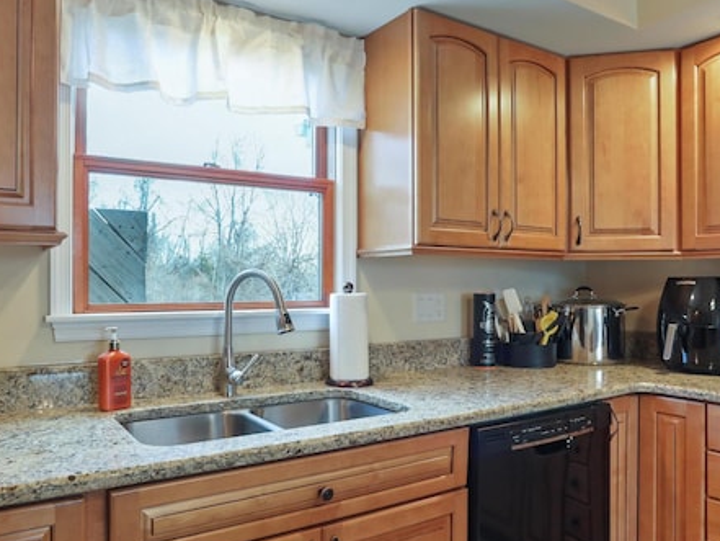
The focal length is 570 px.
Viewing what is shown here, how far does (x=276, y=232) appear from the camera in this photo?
2044 millimetres

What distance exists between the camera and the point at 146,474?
1.08 metres

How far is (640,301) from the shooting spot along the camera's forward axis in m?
2.76

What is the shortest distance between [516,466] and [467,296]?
927 millimetres

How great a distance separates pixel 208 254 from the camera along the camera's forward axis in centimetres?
189

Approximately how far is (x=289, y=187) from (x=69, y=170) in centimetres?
74

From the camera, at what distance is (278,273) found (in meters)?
2.05

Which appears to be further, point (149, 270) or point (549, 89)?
point (549, 89)

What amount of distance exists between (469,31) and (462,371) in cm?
125

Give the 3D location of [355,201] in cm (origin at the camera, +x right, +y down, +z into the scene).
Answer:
(-2, -26, 216)

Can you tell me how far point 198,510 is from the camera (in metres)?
1.16

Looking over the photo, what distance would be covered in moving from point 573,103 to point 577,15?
46 centimetres

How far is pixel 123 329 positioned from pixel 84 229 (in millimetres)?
318

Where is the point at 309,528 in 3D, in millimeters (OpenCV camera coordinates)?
(-119, 597, 1312)

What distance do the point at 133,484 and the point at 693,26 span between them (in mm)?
2340

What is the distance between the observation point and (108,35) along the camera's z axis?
5.32ft

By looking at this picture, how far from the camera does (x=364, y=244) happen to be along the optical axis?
2.14m

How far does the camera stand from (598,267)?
2906 millimetres

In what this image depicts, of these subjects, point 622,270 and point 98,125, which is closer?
point 98,125

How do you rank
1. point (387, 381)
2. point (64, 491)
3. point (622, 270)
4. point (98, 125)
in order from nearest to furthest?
point (64, 491) < point (98, 125) < point (387, 381) < point (622, 270)

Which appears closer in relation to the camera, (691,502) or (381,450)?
(381,450)

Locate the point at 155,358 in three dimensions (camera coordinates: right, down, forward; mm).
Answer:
(-628, 271, 1707)

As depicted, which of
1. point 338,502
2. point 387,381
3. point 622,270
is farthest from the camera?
point 622,270
